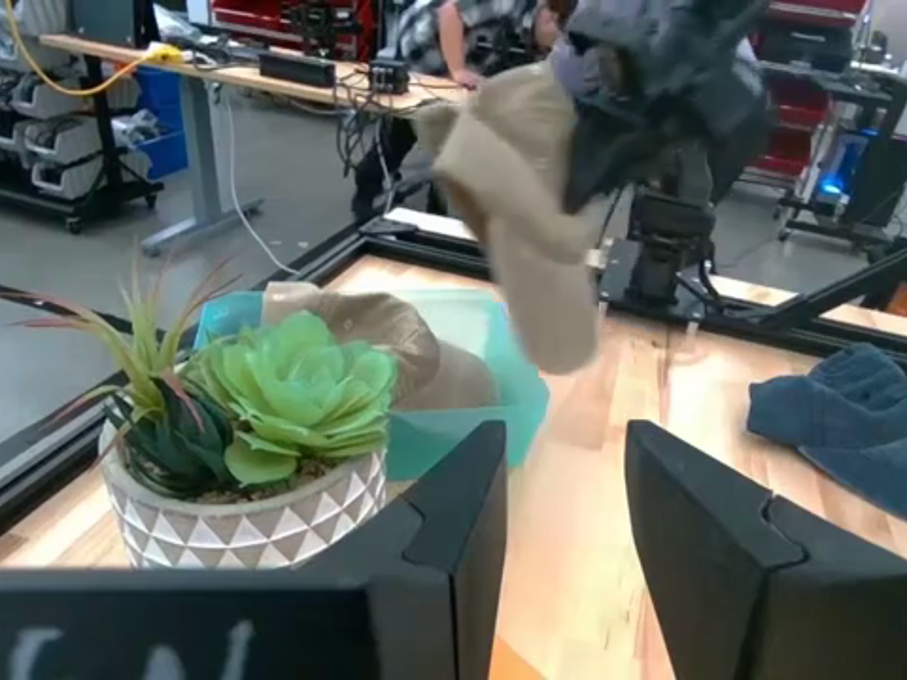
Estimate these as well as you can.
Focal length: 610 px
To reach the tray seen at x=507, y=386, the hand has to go left.
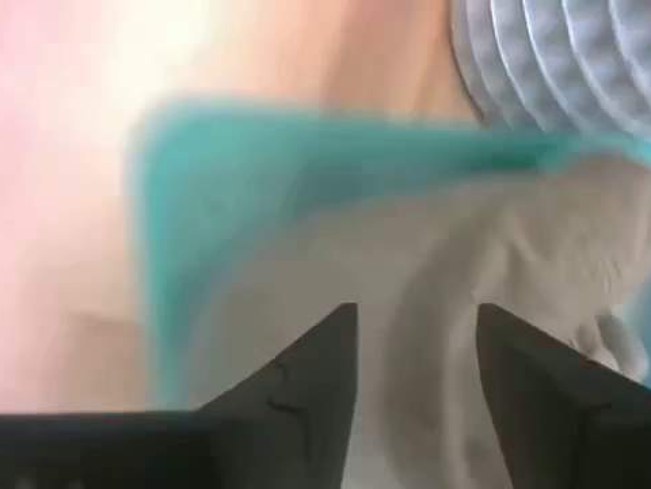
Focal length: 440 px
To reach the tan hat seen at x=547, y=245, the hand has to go right.
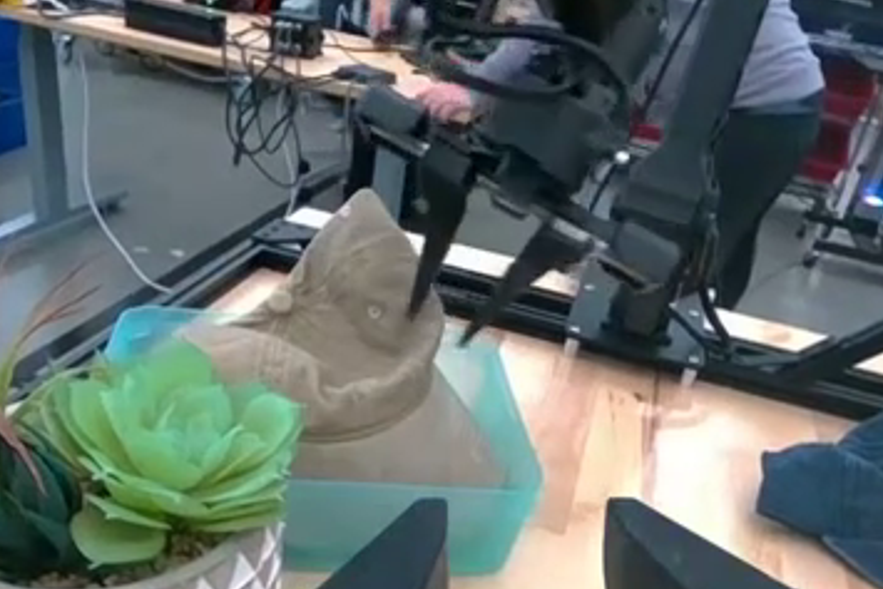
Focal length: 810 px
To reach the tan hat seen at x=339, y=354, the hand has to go left.
